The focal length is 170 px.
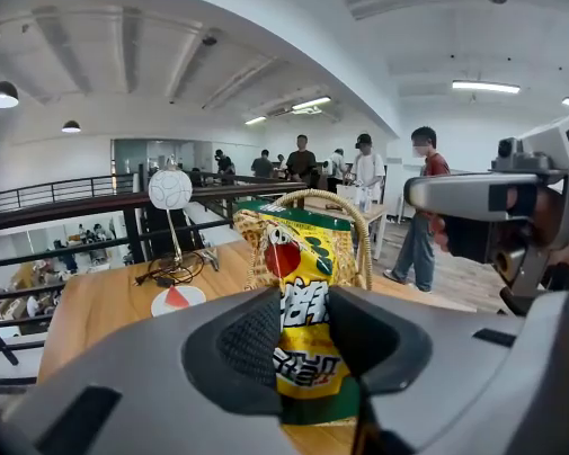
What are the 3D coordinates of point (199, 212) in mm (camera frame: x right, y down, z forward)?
(-2158, -350, 4144)

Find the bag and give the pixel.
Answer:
(302, 288)

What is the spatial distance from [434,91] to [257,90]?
456.6cm

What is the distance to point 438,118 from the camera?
2.51 m

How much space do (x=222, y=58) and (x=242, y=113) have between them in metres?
3.21

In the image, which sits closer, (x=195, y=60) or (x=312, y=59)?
(x=312, y=59)

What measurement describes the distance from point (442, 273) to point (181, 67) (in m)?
6.17

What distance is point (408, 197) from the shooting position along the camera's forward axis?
0.11m

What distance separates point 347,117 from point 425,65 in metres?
2.70

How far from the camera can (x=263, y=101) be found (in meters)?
4.66

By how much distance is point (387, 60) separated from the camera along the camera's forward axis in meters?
1.91

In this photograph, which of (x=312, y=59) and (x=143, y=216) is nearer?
(x=312, y=59)

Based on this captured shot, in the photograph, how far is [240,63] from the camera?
2.80 metres

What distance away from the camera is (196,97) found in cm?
445.8

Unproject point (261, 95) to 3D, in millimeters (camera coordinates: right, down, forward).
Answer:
(-753, -3907, 4171)

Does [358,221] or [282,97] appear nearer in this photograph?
[358,221]

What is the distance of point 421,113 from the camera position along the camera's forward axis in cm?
273.9

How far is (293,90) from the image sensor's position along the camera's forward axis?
12.402ft
